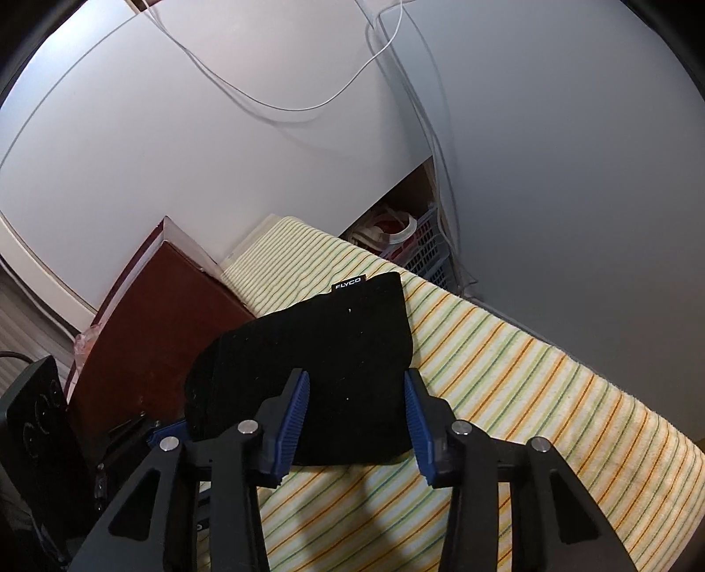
the spot at (355, 361) camera depth (millimeters): 120
the spot at (135, 243) vs the spot at (451, 276) farther: spot at (451, 276)
camera range to the spot at (350, 443) (millimeters): 103
